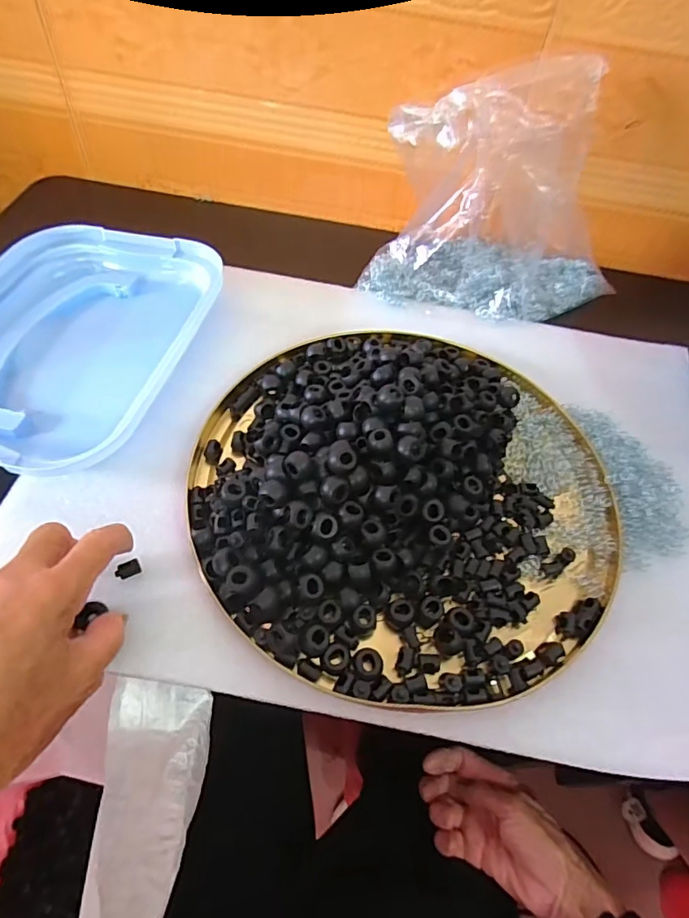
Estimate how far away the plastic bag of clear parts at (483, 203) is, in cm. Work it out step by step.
Edge pixels: (535, 59), (535, 322)
Actual span ≈ 23.7 cm
Span in the image = 322 - 59 = 263 px
Focal length ≈ 500 px
Depth = focal length * actual span / span in the image = 500 * 23.7 / 263 = 45.1 cm
